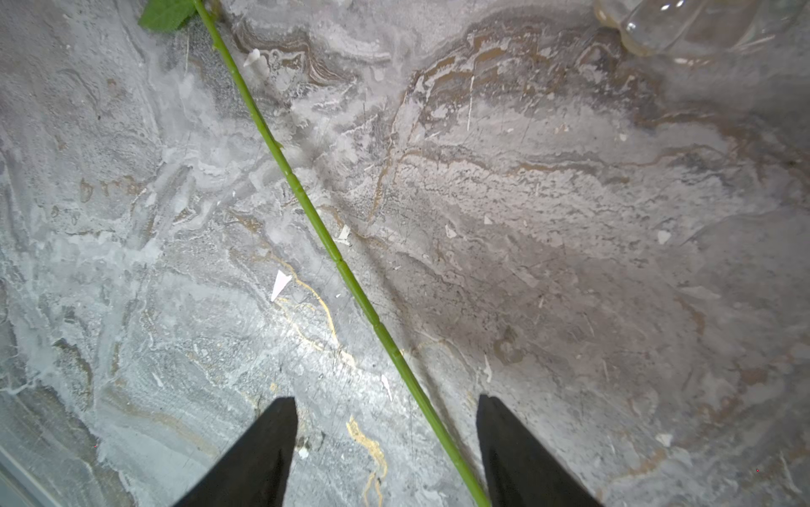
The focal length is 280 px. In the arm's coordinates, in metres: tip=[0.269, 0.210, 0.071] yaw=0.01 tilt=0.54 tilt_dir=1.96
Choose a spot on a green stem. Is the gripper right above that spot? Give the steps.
Green stem: pixel (355, 289)
Spot straight below the gripper: (414, 353)
Error right in the picture ≈ -0.032 m
Error up in the picture ≈ 0.032 m
Picture right, in the arm's axes = (cos(yaw), sin(yaw)) = (cos(0.01), sin(0.01)) = (1.000, 0.010)
Picture up, in the arm's axes = (-sin(yaw), cos(yaw)) = (-0.010, 1.000)
Move = error right · picture right + error up · picture up = -0.032 · (1.000, 0.010) + 0.032 · (-0.010, 1.000) = (-0.032, 0.032) m
Target = tip + move = (0.269, 0.210) + (-0.032, 0.032) = (0.237, 0.242) m
Distance to move = √((-0.032)² + 0.032²) = 0.045 m
Lined up (within 0.02 m)? 0.045 ≥ 0.02, so no
